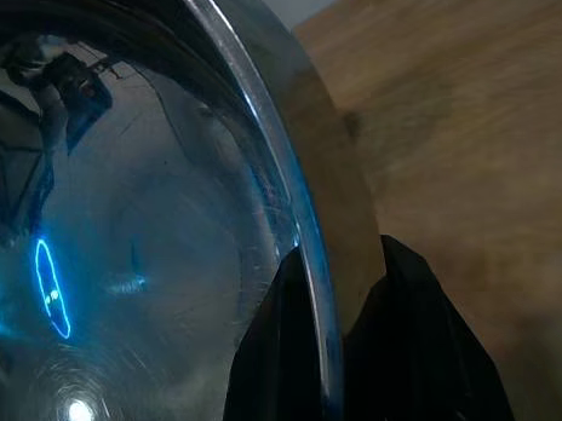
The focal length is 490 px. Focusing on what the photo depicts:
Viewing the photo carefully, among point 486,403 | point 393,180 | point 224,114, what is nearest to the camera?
point 486,403

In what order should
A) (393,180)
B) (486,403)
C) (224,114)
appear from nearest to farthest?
(486,403)
(224,114)
(393,180)

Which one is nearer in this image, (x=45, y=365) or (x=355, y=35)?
(x=45, y=365)

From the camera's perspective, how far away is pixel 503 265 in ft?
0.65

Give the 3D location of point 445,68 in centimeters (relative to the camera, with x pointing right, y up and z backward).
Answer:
(10.7, 9.3, -31.4)

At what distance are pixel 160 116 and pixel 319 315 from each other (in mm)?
75

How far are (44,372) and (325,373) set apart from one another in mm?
116

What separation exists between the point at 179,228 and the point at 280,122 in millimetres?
66

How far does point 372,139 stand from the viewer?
0.32m

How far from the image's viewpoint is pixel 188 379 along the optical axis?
13.1 cm

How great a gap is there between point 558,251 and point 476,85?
13.0 centimetres

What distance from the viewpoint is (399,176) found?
27.1cm

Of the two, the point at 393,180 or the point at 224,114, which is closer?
the point at 224,114

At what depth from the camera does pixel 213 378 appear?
12.7cm

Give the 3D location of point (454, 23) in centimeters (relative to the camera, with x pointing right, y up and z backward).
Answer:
(12.5, 13.5, -34.6)

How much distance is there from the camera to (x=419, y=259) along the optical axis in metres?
0.08

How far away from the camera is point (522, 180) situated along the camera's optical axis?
0.707ft

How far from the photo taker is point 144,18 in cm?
10.9

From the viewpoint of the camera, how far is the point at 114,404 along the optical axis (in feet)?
0.47

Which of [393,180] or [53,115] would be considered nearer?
[53,115]

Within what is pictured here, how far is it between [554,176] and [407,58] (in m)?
0.18

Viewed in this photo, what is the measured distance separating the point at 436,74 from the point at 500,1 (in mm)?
71

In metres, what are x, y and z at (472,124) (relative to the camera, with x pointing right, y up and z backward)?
(0.103, 0.047, -0.260)
